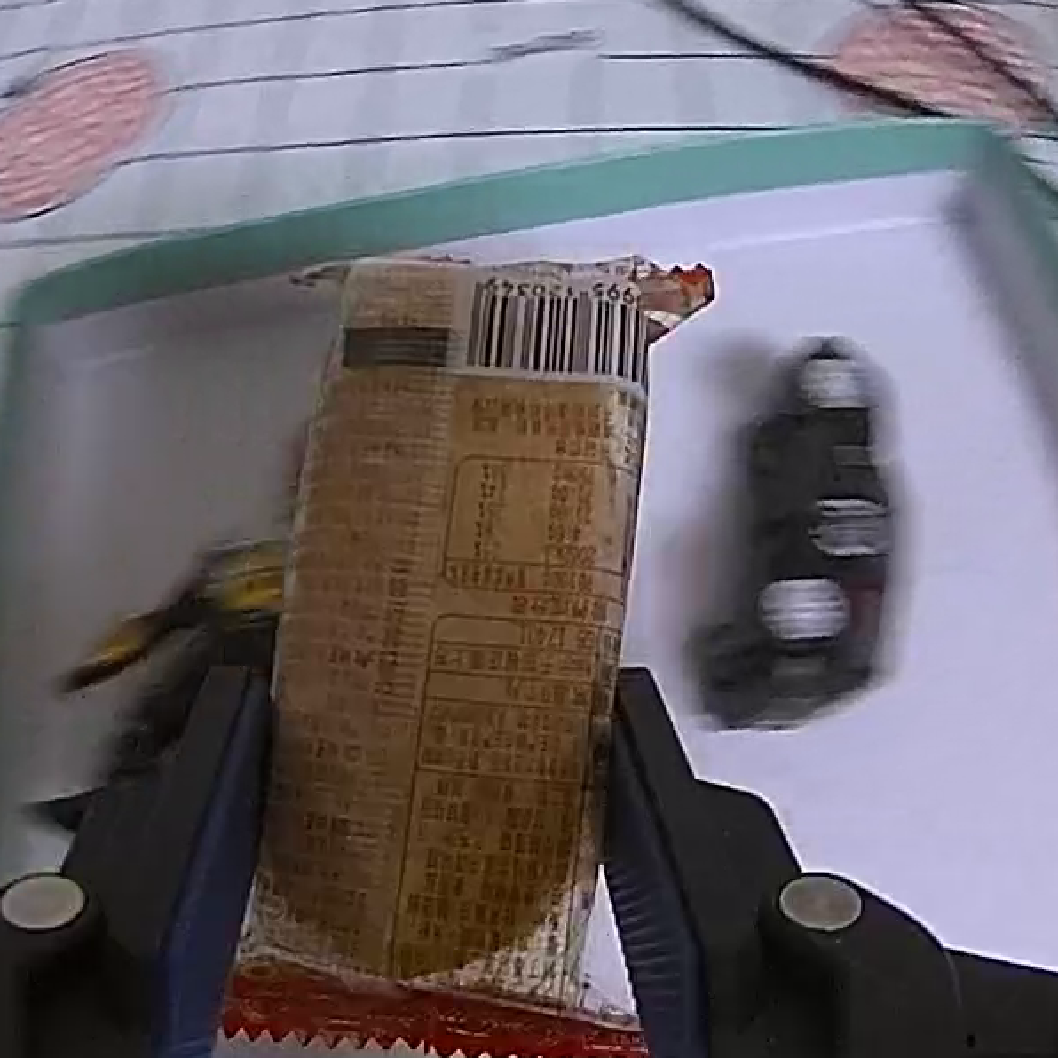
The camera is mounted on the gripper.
If your gaze crosses the photo side to side and lands on the toy car later than the snack pack, which edge is it heading toward, right or left?

right

Rotate this picture by 180°. Which side is the toy car on relative to the snack pack, left or right?

left

If the camera focused exactly on the snack pack, would the toy car be blurred because it lies in front of the focus or behind the focus?

behind the focus

